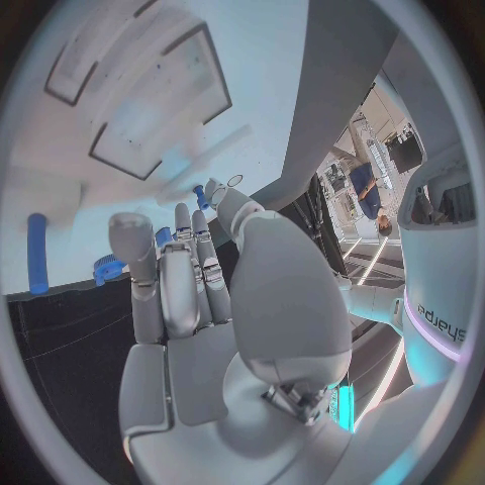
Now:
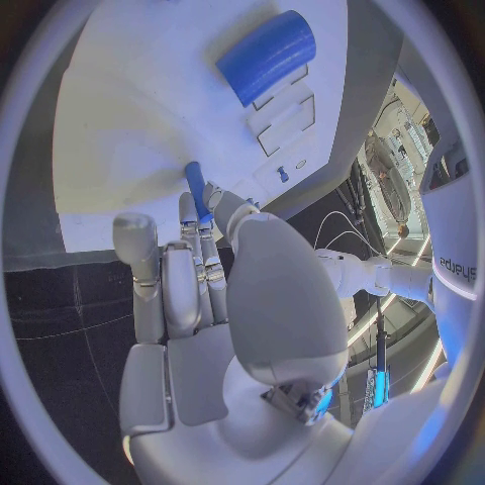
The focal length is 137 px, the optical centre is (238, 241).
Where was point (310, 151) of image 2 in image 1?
[249, 163]
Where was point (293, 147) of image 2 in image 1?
[212, 158]
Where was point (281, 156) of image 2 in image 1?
[193, 173]
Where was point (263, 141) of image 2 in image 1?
[117, 165]
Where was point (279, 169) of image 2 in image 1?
[197, 191]
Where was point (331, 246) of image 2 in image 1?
hidden
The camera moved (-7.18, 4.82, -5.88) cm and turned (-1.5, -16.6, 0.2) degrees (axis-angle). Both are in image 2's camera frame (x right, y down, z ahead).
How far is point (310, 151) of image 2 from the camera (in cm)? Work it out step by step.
In image 1: (249, 163)
Lens distortion: too large to triangulate
Depth ≈ 20.3 cm
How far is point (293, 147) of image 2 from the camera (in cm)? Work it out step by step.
In image 1: (212, 158)
Lens distortion: too large to triangulate
Depth ≈ 17.5 cm
